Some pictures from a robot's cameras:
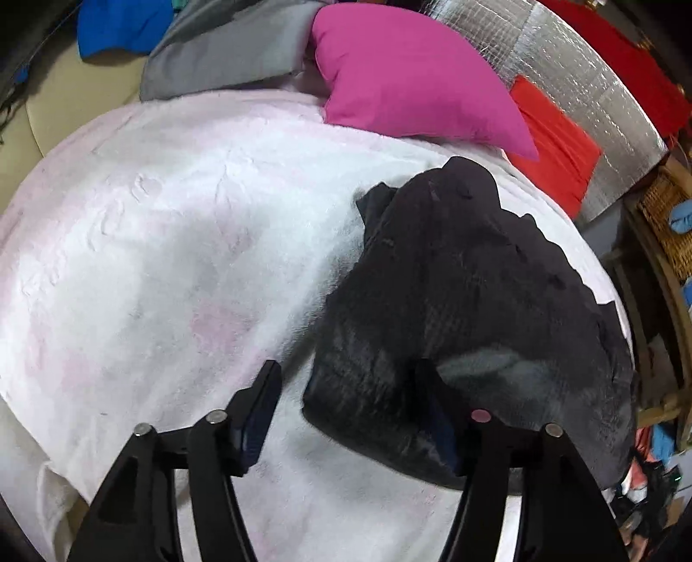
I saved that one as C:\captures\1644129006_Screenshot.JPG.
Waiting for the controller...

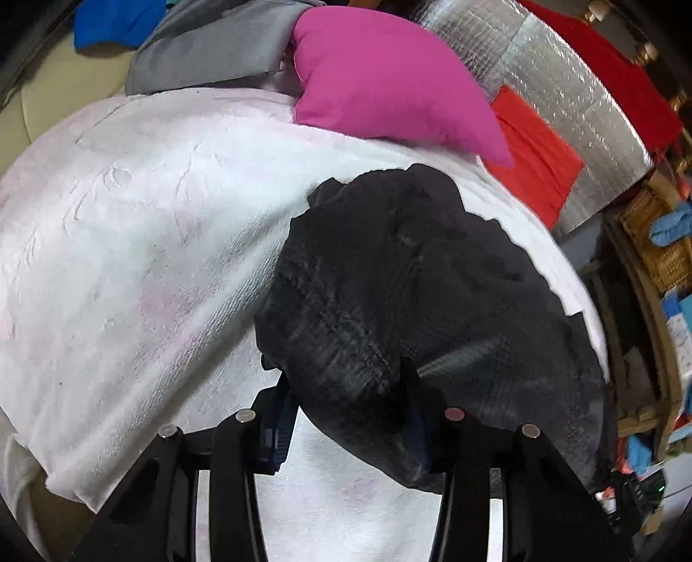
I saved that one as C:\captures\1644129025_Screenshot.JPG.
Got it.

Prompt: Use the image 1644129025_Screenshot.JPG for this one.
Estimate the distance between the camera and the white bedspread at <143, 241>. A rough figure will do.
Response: 150 millimeters

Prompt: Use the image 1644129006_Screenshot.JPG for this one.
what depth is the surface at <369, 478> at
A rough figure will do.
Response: 123 millimeters

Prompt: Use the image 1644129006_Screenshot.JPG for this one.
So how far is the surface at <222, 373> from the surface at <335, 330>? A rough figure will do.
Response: 73 millimeters

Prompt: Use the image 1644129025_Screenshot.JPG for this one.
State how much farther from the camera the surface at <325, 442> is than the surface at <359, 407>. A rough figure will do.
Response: 43 millimeters

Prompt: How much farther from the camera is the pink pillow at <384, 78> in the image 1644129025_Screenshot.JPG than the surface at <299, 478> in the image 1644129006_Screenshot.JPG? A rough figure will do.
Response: 179 millimeters

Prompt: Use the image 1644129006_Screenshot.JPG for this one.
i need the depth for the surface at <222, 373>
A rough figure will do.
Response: 131 millimeters

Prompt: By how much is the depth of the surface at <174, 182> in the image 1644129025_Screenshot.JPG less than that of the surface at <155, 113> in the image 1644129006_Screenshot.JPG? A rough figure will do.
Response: 44 millimeters

